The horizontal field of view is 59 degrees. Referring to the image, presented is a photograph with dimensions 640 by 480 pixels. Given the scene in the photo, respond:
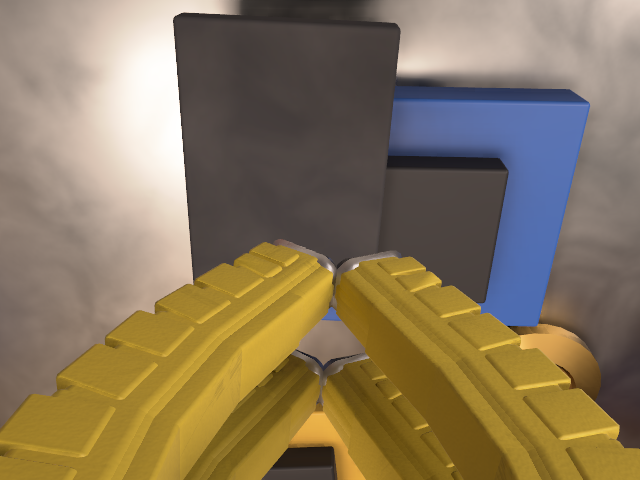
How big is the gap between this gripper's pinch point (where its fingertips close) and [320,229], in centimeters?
11.9

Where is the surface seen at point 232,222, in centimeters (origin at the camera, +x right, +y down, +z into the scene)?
(-4.1, -0.8, 26.1)

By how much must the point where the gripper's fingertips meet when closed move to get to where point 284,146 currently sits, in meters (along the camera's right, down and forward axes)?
(-0.017, -0.063, 0.097)

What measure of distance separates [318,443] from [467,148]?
0.717 ft

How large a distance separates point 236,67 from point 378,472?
0.166m

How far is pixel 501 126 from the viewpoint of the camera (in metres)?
0.267

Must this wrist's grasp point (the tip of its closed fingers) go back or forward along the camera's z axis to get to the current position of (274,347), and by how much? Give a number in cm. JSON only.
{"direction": "back", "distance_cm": 3.4}

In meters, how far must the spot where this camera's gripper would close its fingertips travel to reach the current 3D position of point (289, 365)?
0.014

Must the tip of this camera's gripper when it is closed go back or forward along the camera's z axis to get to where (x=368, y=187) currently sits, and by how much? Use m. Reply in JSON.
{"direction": "forward", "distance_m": 0.105}

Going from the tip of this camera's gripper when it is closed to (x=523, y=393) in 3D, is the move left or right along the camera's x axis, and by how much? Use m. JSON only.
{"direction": "right", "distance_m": 0.032}

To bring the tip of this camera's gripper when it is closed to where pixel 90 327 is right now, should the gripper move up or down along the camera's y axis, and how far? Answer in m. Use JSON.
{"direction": "down", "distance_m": 0.035}

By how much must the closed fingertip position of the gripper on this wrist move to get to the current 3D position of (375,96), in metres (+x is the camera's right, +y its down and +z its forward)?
(0.021, -0.082, 0.085)

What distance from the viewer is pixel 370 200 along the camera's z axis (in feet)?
0.829

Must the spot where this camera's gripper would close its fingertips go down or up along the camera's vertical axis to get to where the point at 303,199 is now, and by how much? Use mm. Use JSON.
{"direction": "up", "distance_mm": 41}

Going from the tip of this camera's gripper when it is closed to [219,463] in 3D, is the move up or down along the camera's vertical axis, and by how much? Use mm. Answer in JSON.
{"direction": "down", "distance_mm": 22}

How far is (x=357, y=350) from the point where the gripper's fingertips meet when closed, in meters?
0.231

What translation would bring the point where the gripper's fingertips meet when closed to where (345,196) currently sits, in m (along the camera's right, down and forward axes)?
(0.010, -0.042, 0.107)

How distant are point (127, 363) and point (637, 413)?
0.401 m

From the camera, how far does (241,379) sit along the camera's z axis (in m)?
0.102

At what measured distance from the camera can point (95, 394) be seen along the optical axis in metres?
0.083
